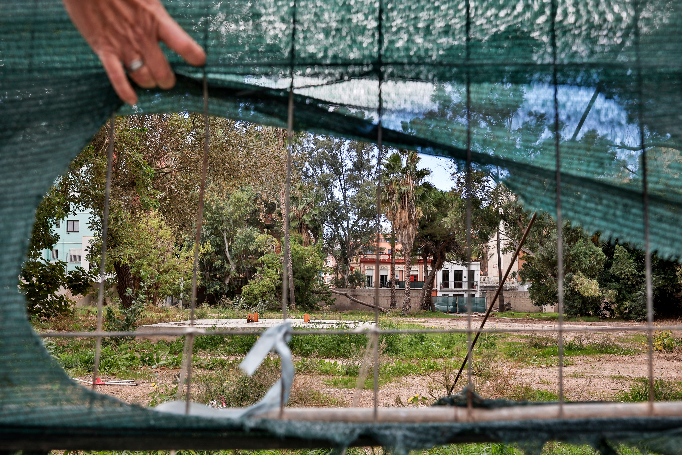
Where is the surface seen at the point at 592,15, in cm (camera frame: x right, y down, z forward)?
(81, -69, 155)

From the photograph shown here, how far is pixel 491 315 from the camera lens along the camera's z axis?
2234 cm

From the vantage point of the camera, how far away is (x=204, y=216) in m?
24.2

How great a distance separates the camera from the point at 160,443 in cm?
124

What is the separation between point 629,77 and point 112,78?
1.60m

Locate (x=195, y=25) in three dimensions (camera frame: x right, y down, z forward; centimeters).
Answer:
(-46, -64, 153)

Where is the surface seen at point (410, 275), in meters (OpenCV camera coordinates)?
(3.34, 2.31, 23.20)

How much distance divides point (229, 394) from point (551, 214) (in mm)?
3854

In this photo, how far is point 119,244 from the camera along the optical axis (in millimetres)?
8703

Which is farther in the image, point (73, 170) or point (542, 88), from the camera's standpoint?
point (73, 170)

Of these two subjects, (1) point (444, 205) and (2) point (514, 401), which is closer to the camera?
(2) point (514, 401)

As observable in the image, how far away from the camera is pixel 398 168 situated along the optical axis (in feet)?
63.0

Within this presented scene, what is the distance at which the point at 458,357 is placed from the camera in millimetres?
8609

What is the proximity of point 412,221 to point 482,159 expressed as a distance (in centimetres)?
1816

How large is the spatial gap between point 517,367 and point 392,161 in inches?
471

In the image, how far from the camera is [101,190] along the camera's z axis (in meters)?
7.70

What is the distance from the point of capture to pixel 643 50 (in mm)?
1538

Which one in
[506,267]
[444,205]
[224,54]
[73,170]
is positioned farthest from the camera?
[506,267]

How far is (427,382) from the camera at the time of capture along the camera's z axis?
21.4 ft

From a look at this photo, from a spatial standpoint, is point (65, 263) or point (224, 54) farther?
point (65, 263)

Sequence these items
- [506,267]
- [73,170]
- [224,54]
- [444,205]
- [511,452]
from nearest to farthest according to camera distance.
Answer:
[224,54] → [511,452] → [73,170] → [444,205] → [506,267]

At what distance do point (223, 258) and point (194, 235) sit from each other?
6387mm

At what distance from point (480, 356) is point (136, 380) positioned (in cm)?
556
